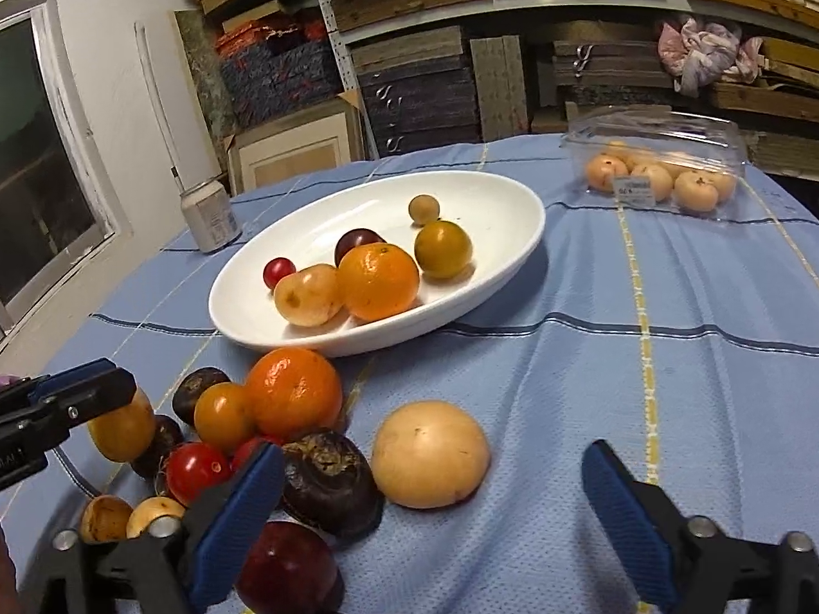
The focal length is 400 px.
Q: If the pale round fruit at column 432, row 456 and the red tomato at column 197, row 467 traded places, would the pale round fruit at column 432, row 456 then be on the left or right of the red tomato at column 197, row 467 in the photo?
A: left
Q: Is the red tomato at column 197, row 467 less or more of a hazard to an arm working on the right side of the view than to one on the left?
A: less
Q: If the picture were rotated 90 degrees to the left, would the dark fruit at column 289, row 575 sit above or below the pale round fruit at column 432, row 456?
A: below
